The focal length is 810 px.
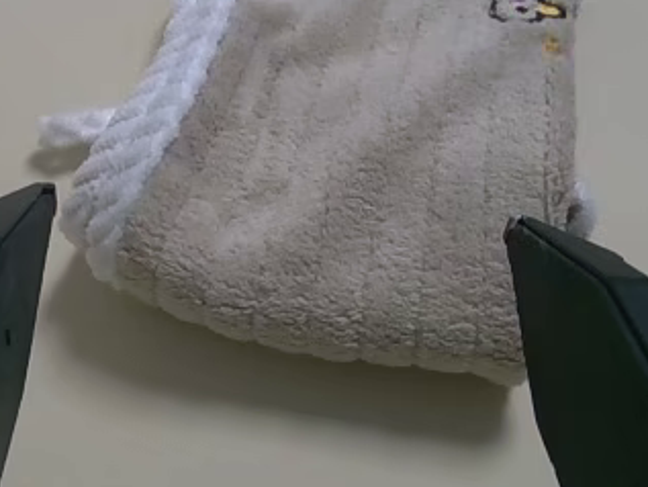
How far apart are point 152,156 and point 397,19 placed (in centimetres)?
9.4

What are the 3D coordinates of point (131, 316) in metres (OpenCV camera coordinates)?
(-0.056, 0.021, 0.230)

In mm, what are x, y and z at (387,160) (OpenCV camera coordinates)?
(16, -22, 220)

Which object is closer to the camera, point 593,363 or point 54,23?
point 593,363

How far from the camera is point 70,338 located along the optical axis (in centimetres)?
22.5

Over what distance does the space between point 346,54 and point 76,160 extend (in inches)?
3.67

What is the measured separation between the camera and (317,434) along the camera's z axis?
21.1cm

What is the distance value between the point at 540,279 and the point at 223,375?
11.9cm

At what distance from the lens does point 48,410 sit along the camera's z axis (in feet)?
0.699

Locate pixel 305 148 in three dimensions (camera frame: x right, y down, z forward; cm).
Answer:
(-0.6, -2.7, 23.1)

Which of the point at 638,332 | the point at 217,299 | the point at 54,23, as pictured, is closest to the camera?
the point at 638,332

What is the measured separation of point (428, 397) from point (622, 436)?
0.121m

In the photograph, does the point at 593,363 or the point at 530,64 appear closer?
the point at 593,363

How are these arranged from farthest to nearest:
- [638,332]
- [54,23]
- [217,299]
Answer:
[54,23], [217,299], [638,332]

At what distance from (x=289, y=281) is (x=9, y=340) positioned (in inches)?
4.32

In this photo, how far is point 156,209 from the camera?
20.9 centimetres

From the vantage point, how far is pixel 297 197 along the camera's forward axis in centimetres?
21.9

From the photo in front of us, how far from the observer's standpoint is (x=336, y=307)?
204 millimetres

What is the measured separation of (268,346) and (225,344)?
18 millimetres

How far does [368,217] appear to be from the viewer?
0.213 m

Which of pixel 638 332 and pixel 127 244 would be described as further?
pixel 127 244

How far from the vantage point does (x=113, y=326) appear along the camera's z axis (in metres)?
0.227

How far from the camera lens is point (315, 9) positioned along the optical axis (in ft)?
0.864
